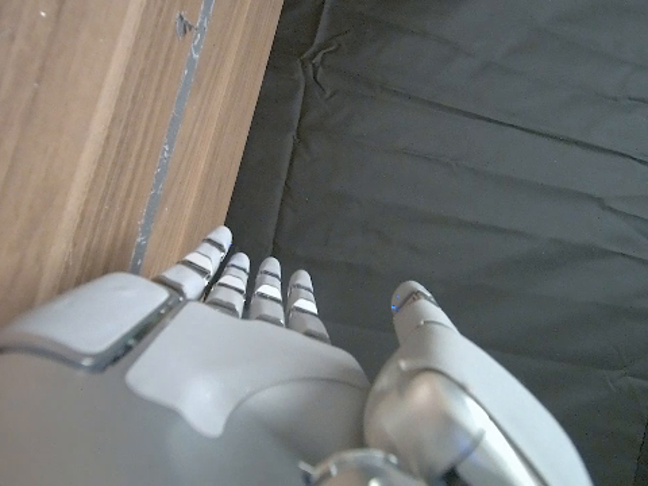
[request] Give the depth of the point at (448, 137) relative to the camera.
[reply] about 56.3 cm
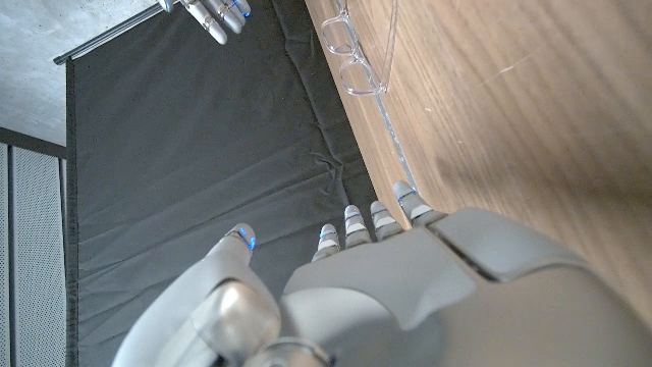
[request] Give the depth of the point at (451, 99) relative to the camera.
[reply] about 15.9 cm
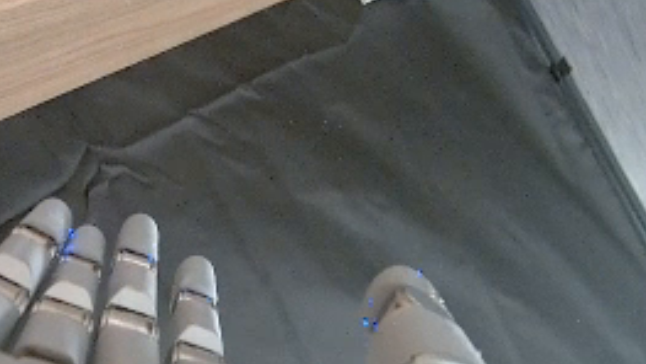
[request] Give the depth of the point at (438, 138) relative to the camera.
[reply] about 83.2 cm
